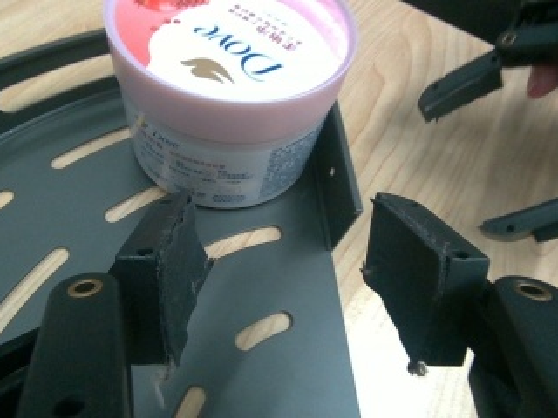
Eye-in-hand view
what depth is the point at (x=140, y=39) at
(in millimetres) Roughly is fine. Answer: 127
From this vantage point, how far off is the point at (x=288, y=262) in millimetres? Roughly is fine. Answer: 172
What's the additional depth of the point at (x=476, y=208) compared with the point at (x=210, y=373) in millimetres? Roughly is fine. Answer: 72
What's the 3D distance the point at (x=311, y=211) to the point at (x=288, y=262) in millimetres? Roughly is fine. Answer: 30
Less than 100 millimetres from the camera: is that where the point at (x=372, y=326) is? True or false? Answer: False
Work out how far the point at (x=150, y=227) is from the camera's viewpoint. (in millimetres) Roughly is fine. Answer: 86
